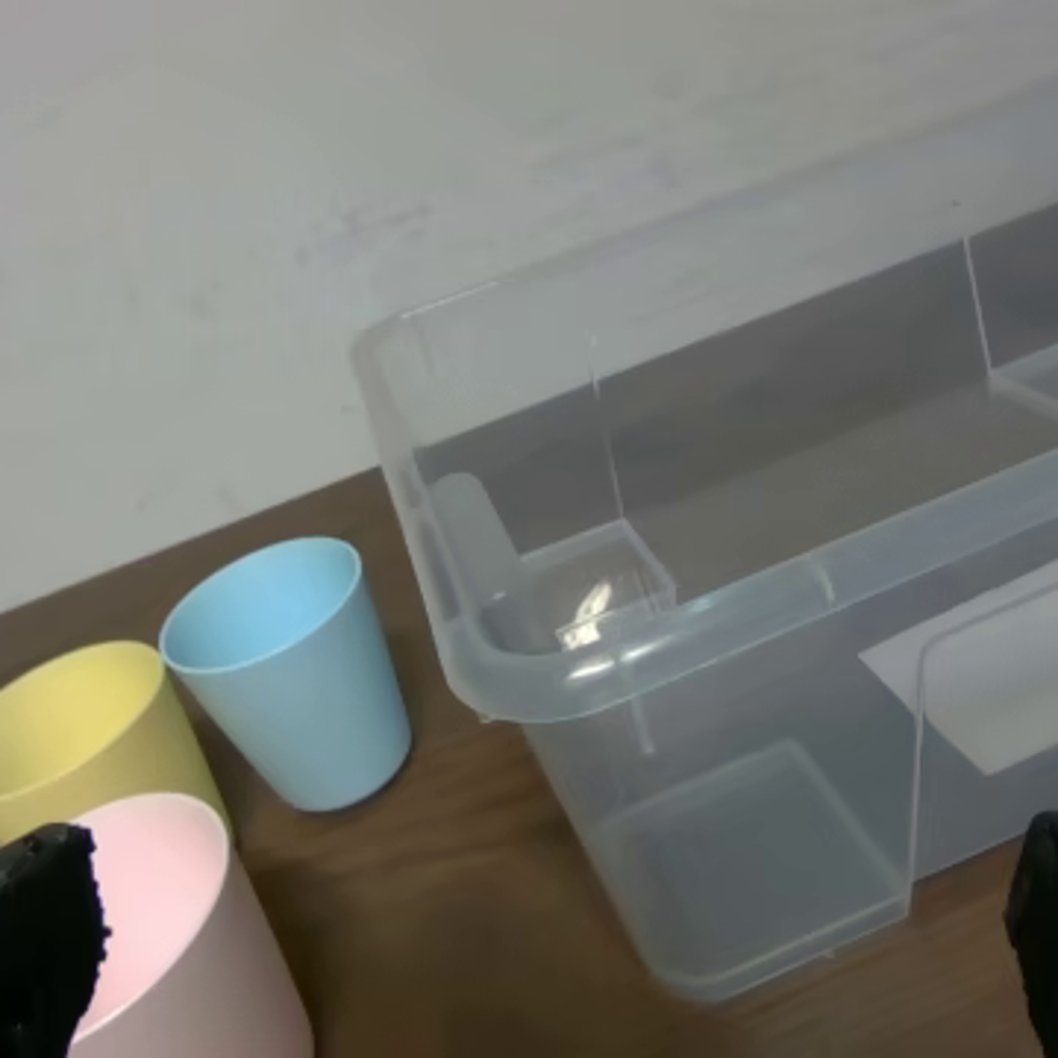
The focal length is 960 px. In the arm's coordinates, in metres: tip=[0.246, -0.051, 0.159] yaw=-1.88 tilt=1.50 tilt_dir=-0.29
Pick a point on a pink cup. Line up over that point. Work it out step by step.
Pink cup: pixel (192, 997)
Going straight down, the gripper lands: below the picture
Gap right in the picture: about -0.107 m
Gap up in the picture: about 0.069 m
Picture right, in the arm's axes = (cos(yaw), sin(yaw)) = (cos(-1.88), sin(-1.88)) = (-0.304, -0.953)
Picture up, in the arm's axes = (-sin(yaw), cos(yaw)) = (0.953, -0.304)
Move = gap right * picture right + gap up * picture up = -0.107 * (-0.304, -0.953) + 0.069 * (0.953, -0.304) = (0.098, 0.081) m
Goal = tip + move = (0.246, -0.051) + (0.098, 0.081) = (0.344, 0.030) m
Distance to move = sqrt(0.098^2 + 0.081^2) = 0.127 m
Lined up already (within 0.02 m)? 0.127 >= 0.02, so no
